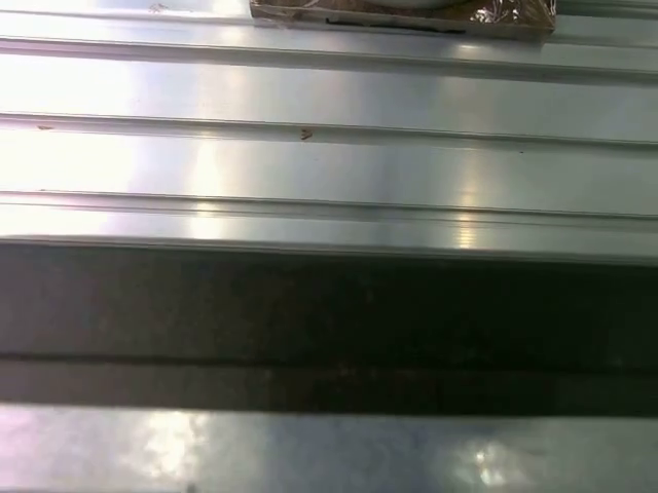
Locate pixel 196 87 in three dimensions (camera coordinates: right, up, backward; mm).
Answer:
(-68, 86, -213)

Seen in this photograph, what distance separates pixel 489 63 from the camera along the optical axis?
0.717 feet

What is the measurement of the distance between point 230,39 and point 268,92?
0.035 m

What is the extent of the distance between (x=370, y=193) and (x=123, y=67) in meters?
0.145

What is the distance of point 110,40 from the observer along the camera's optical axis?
21.2 centimetres

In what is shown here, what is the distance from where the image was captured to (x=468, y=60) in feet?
0.716

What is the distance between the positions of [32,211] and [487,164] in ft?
0.755

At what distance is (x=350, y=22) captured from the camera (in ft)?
0.700

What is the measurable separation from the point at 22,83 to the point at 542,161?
27.3 centimetres

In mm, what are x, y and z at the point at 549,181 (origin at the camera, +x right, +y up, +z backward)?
(116, 36, -210)

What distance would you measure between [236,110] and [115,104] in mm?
63

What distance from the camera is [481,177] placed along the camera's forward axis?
0.690 feet

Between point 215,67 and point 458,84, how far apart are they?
0.424ft

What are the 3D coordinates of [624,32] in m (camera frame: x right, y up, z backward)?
(0.166, 0.122, -0.225)

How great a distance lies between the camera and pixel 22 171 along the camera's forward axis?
0.665 ft

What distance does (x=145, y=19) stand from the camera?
0.700ft

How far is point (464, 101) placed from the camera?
21.7 centimetres

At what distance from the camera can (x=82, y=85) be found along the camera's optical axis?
0.689 ft
